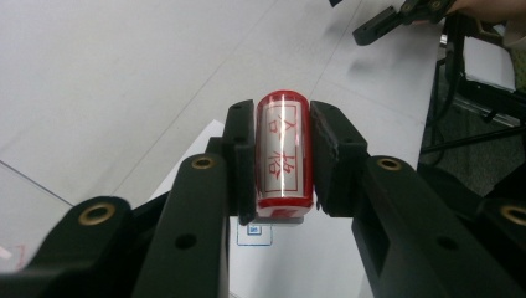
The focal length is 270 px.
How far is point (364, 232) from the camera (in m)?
0.08
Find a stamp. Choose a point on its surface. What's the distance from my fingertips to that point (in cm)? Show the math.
Where the fingertips would meet: at (275, 137), depth ≈ 10.8 cm
Stamp: at (283, 149), depth ≈ 10.3 cm
Ahead = object depth - fingertip depth = 10.3 - 10.8 = -0.5 cm
Right of the fingertips ≈ 0.3 cm
Down from the fingertips ≈ 0.5 cm
Straight-line distance = √(ahead² + right² + down²) = √((-0.5)² + 0.3² + 0.5²) = 0.8 cm
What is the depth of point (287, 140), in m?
0.10
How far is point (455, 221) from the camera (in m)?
0.06
